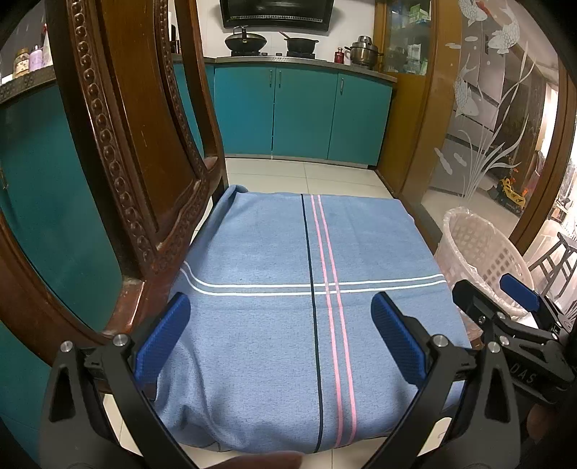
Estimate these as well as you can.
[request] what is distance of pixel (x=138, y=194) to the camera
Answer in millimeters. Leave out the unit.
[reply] 167
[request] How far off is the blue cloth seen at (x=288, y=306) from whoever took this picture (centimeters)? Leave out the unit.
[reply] 26.7
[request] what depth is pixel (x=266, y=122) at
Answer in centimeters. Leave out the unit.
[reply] 144.3
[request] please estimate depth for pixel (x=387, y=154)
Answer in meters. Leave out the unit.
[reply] 1.464
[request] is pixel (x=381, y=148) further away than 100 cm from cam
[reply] yes
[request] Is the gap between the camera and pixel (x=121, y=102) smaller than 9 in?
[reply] yes
